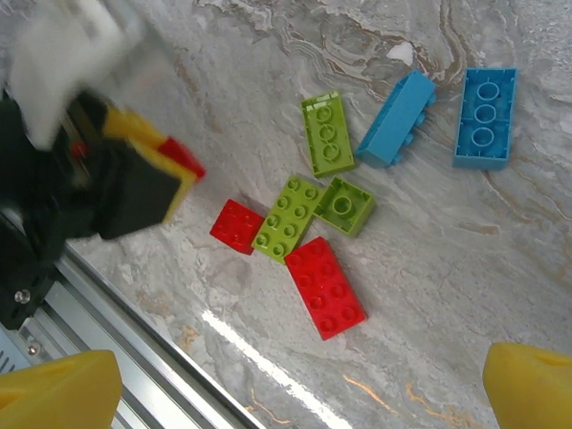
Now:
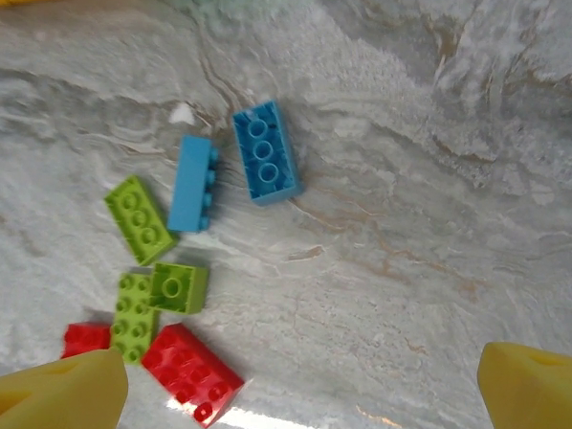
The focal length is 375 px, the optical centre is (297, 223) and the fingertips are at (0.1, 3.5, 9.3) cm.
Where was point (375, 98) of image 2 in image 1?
out of view
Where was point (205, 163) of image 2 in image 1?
[421, 105]
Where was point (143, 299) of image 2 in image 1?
[304, 205]
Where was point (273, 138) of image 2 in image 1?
[500, 106]
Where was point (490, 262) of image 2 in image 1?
out of view
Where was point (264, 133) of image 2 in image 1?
[493, 98]
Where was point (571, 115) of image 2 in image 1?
out of view
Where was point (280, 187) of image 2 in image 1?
[486, 155]
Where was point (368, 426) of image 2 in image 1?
[477, 410]
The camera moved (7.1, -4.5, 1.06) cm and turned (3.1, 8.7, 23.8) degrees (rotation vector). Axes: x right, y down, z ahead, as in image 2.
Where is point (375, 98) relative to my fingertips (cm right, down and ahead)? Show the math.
Same point in image 1: out of view, so can't triangulate
Depth ≈ 25.6 cm
Right of the camera = (x − centre x) × depth ÷ focal length = (375 − 297) × 25.6 ÷ 375 = 5.3 cm
Down from the camera = (y − centre y) × depth ÷ focal length = (98 − 223) × 25.6 ÷ 375 = -8.5 cm
Offset = (right, down, depth) − fingertips = (5.3, -8.5, 25.6) − (0.1, 3.5, 9.3) = (5.2, -12.0, 16.3) cm
Between the fingers? no
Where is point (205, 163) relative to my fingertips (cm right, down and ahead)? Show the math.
Same point in image 1: (421, 105)
Lens distortion: small
With the camera's turn undone = (421, 105) rotated by (-3.1, -8.7, -23.8) degrees = (310, 103)
Parallax in x = 310 − 205 = 105 px
Pixels from centre = 310 − 297 = 13 px
Depth = (focal length × move right − pixels from centre × move ahead) ÷ parallax = (375 × 7.1 − 13 × 1.06) ÷ 105 = (2662.5 − 13.78) ÷ 105 = 2648.72 ÷ 105 = 25.2 cm
Right of the camera = (x − centre x) × depth ÷ focal length = (205 − 297) × 25.2 ÷ 375 = -6.2 cm
Down from the camera = (y − centre y) × depth ÷ focal length = (163 − 223) × 25.2 ÷ 375 = -4.0 cm
Offset = (right, down, depth) − fingertips = (-6.2, -4.0, 25.2) − (0.1, 3.5, 9.3) = (-6.3, -7.5, 15.9) cm
Between the fingers? no
